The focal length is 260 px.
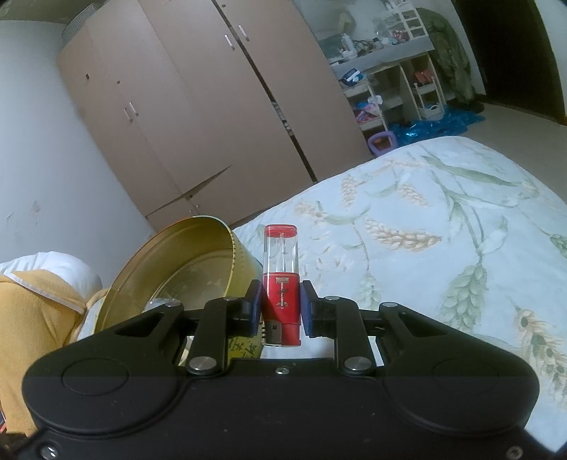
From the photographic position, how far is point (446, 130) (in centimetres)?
152.8

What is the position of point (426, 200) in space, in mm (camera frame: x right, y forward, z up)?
(167, 272, 25)

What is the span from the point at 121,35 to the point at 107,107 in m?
0.52

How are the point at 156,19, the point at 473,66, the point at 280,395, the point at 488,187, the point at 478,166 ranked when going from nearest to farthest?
the point at 280,395, the point at 488,187, the point at 478,166, the point at 156,19, the point at 473,66

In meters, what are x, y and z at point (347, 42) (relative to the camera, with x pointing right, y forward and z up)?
(0.519, 1.655, 1.399)

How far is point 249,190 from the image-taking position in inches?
66.45

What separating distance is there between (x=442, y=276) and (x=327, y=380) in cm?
19.9

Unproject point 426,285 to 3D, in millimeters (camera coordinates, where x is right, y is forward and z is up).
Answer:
(128, 203, -55)

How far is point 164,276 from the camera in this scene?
0.43 meters

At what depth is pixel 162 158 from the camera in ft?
5.20

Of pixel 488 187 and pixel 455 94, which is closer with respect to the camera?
pixel 488 187

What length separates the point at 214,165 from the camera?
1607 millimetres

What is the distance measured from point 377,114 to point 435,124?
1.736ft

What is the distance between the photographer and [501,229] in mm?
190

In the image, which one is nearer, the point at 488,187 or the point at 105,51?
the point at 488,187

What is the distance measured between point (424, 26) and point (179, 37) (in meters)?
1.72

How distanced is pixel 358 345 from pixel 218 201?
1734 millimetres

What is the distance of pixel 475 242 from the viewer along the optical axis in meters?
0.20

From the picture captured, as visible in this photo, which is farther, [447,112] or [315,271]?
[447,112]

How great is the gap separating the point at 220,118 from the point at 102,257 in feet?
3.66

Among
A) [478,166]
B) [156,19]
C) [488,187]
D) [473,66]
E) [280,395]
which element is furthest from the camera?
[473,66]

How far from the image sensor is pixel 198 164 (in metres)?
1.61

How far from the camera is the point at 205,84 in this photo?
1365 mm
